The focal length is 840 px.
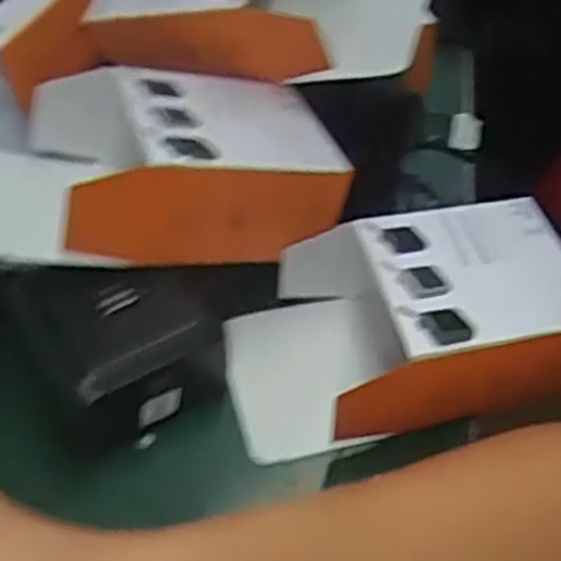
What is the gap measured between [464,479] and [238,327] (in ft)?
0.575

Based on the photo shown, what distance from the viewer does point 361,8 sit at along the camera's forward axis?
1.959ft

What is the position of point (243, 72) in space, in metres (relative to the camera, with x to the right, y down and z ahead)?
(-0.022, -0.125, 0.500)

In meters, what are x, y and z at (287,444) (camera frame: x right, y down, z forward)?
(0.004, 0.085, 0.440)

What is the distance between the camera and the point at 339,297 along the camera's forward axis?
500mm

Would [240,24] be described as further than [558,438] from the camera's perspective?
Yes

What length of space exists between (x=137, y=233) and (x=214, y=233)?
4.0 centimetres

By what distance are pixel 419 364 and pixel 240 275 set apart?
0.116 meters

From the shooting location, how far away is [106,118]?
463 millimetres

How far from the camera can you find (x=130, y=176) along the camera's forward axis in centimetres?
39.5

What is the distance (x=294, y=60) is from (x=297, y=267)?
0.120 meters

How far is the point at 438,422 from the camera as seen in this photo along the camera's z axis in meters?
0.445

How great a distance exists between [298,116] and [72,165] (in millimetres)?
134

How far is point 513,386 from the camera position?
1.432ft

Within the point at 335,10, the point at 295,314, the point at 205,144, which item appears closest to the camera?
the point at 205,144

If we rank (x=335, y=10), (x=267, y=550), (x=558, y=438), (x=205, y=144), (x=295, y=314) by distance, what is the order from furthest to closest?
1. (x=335, y=10)
2. (x=295, y=314)
3. (x=205, y=144)
4. (x=558, y=438)
5. (x=267, y=550)

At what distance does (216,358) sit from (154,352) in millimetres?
36

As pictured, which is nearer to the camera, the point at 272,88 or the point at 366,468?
the point at 366,468

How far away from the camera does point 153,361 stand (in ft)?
1.356

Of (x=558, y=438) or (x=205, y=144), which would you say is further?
(x=205, y=144)

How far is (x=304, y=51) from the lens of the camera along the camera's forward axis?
1.539 feet

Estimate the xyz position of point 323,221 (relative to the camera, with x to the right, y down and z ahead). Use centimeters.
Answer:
(2.4, -3.2, 45.4)

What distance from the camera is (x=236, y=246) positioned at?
1.468ft
